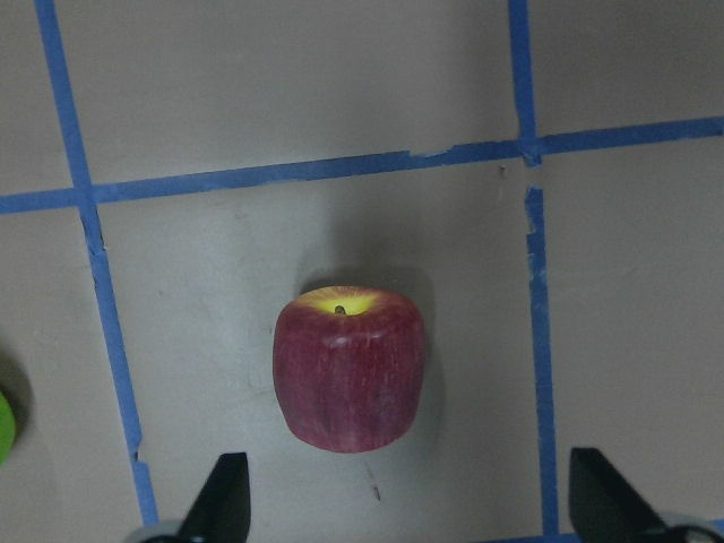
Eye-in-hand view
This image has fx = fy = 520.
1. Looking at this frame, how far are the fingertips from the apple at (347, 364)?
That's about 7.1 centimeters.
